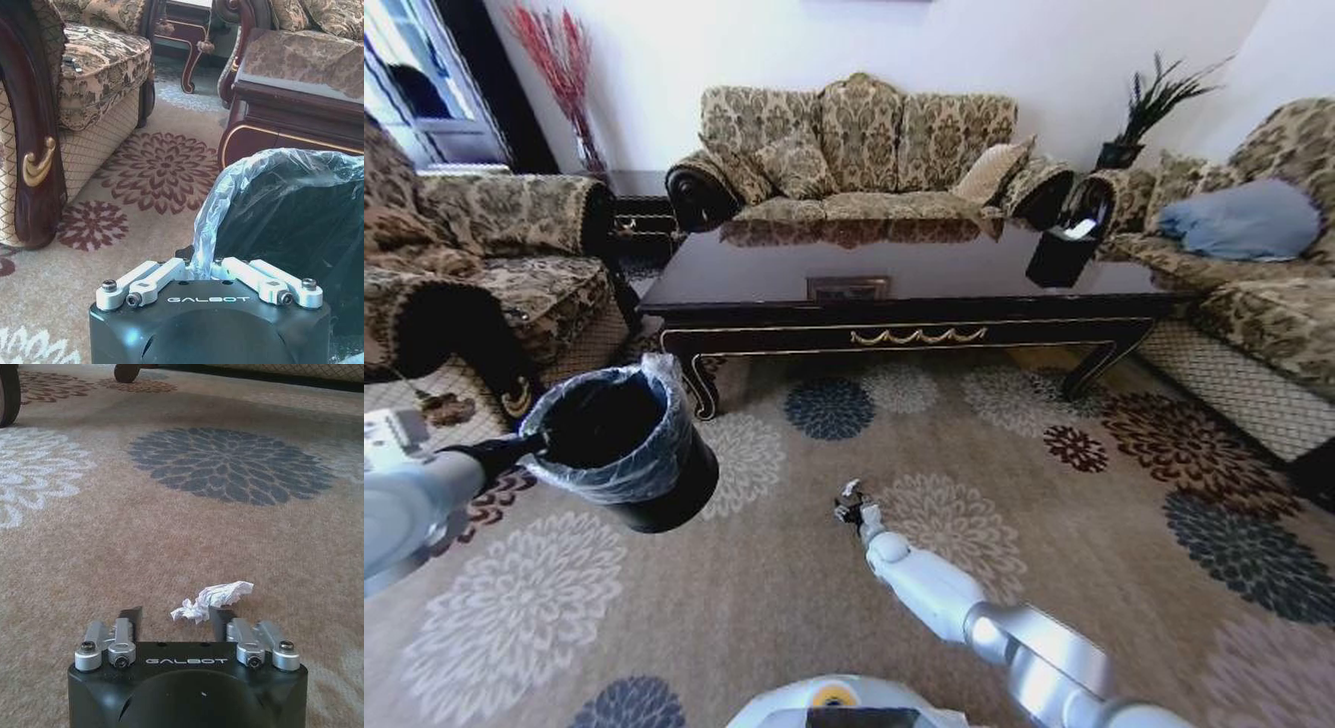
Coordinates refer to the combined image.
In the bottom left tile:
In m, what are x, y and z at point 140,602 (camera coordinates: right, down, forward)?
(-0.037, 0.050, 0.260)

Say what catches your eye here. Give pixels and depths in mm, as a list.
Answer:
- crumpled white tissue (212,598): 254 mm

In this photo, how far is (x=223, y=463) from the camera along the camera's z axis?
540 millimetres

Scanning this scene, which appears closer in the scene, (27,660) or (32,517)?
(27,660)

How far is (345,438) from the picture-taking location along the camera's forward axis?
2.457 feet

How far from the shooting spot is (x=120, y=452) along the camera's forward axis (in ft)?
1.767

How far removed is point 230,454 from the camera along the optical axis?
58.0 centimetres

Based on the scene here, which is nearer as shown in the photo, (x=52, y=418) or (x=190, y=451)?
(x=190, y=451)

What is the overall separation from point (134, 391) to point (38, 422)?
47.1 centimetres

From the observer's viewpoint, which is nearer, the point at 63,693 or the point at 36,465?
the point at 63,693

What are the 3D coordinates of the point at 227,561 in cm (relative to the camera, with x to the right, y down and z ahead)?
(4.8, 1.7, 31.9)

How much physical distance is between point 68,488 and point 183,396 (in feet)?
2.407

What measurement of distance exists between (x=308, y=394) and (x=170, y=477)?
109.1cm

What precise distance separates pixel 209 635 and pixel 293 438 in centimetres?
61.4

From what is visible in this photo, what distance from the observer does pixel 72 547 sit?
31.0 cm

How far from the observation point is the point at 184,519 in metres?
0.378

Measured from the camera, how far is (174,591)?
0.901 feet

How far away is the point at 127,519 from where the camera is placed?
36.4 centimetres
